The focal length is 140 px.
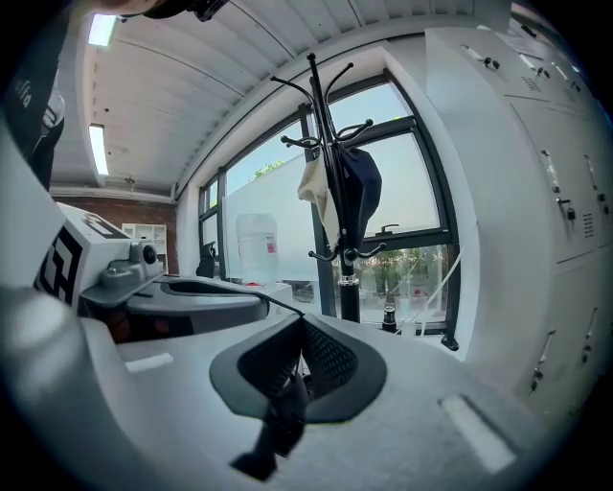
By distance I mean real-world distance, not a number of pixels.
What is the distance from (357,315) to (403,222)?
808 mm

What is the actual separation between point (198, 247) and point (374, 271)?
115.92 inches

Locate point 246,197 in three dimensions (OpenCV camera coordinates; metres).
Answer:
(-0.731, -0.570, 1.695)

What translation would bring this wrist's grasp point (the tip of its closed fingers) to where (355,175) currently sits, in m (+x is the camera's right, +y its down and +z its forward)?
(0.125, -0.210, 0.202)

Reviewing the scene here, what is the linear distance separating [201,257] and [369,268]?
5.441 ft

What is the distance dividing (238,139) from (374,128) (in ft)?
5.308

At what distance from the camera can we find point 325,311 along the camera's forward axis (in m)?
1.074

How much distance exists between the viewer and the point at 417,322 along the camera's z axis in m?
0.767

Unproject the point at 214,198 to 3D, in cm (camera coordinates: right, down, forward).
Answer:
(-160.7, -78.7, 225.2)

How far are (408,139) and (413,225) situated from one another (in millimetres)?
629

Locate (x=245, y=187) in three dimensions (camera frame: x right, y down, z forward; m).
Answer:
(-0.762, -0.708, 1.715)

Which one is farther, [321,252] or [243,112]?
[243,112]

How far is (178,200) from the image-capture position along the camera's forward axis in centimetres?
270.3

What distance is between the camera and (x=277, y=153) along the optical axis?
146.6cm

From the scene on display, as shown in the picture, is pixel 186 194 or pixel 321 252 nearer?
pixel 321 252

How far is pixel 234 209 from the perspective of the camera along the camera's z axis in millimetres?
1845

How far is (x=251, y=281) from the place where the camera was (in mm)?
789

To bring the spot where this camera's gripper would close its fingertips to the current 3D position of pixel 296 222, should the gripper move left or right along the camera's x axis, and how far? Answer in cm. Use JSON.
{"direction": "left", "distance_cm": 7.0}

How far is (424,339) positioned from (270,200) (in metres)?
1.754

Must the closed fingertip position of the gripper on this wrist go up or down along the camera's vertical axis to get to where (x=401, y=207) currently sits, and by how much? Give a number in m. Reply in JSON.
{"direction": "up", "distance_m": 0.288}

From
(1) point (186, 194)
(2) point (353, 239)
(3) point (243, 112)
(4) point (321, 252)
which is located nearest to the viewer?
(2) point (353, 239)

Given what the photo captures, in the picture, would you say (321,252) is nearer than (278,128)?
Yes

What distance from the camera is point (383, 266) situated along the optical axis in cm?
95.8

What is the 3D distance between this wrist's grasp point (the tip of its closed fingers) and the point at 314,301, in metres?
1.221

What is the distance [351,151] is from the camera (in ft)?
1.130

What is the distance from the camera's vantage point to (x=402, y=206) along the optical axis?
85.1 centimetres

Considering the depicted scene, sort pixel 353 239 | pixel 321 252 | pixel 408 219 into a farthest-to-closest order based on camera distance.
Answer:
pixel 321 252, pixel 408 219, pixel 353 239
